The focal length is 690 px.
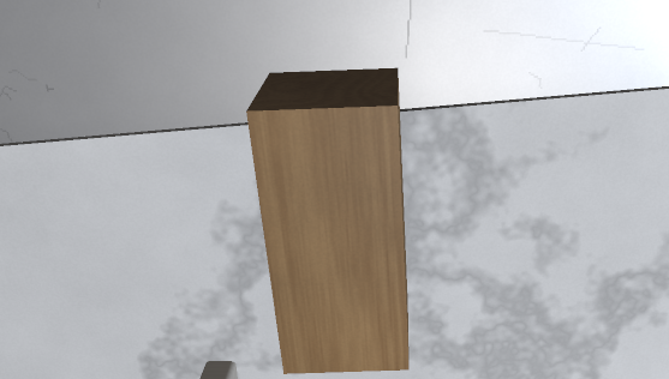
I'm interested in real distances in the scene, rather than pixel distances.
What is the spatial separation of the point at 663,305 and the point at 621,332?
0.058 feet

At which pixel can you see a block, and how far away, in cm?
[333, 217], 18.8 cm

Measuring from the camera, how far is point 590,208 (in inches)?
8.56

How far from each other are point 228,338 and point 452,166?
0.103 meters

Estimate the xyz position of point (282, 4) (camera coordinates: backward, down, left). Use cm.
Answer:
(-20.1, -5.3, 1.5)

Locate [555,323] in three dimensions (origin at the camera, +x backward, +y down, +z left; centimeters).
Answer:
(-23.8, 4.7, -7.8)

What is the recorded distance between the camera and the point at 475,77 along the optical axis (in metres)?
0.205

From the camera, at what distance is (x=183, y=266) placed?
0.788 ft

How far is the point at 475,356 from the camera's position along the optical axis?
247mm

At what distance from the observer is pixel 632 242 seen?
0.222 m

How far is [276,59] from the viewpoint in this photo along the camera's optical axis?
8.18 inches

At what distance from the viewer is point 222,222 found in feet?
0.759

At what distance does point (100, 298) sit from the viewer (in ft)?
0.815
